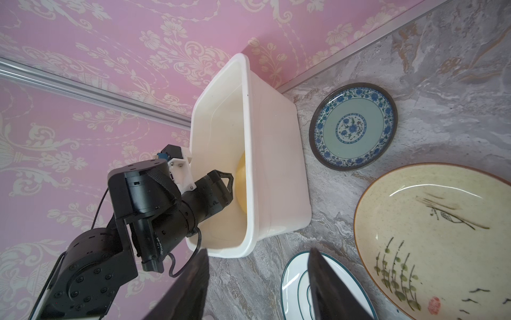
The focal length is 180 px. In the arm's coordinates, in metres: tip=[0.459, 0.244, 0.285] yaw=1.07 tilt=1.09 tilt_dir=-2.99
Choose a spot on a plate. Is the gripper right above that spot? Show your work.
Plate: pixel (354, 122)
Where the gripper would land: (394, 236)
Gap right in the image ≈ -0.026 m
Gap up in the image ≈ 0.178 m
Image right, in the arm's axes = (cos(yaw), sin(yaw)) = (cos(1.07), sin(1.07)) = (0.480, 0.877)
Image up, in the arm's axes = (-sin(yaw), cos(yaw)) = (-0.877, 0.480)
Move = gap right × image right + gap up × image up = -0.026 × (0.480, 0.877) + 0.178 × (-0.877, 0.480) = (-0.169, 0.063) m
New position = tip + move = (0.459, 0.244) + (-0.169, 0.063) = (0.290, 0.307) m
Length of the move = √((-0.169)² + 0.063²) = 0.180 m
Lined up (within 0.02 m)? 0.180 ≥ 0.02, so no
